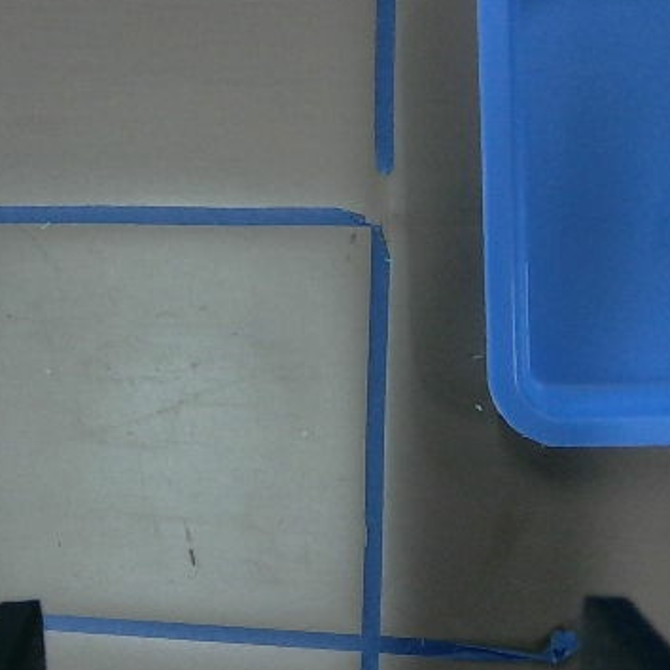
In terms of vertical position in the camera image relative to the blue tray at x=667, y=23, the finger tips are further down.
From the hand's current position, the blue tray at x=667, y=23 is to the right.
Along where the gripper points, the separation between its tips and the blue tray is 0.300m.
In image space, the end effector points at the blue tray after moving up.
